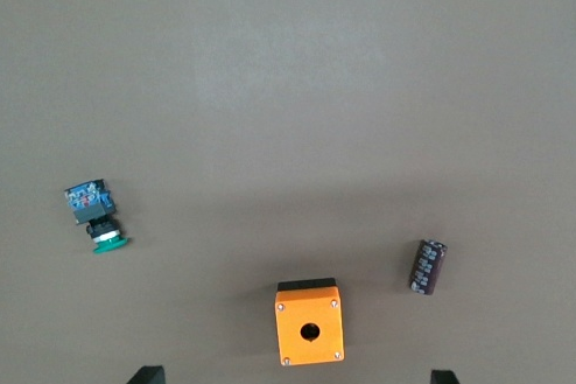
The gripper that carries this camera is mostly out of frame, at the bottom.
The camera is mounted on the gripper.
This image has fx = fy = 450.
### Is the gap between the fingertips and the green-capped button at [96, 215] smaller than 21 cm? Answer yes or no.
no

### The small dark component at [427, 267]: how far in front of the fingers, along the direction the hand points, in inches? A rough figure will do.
14 in

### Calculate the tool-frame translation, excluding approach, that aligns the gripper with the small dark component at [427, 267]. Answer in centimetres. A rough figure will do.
right by 13 cm, down by 4 cm

